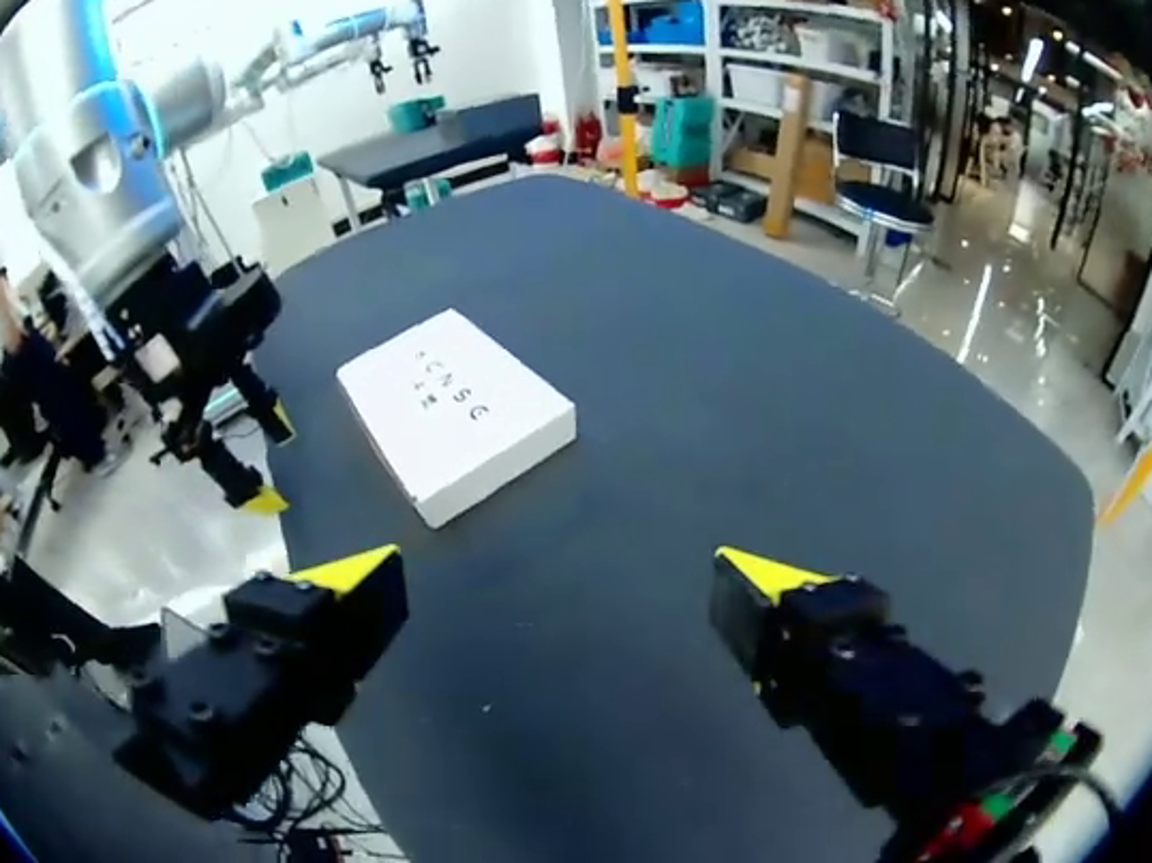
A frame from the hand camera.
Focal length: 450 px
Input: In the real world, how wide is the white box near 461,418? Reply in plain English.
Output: To fit around the white box near 461,418, the fingers should spread 0.142 m.
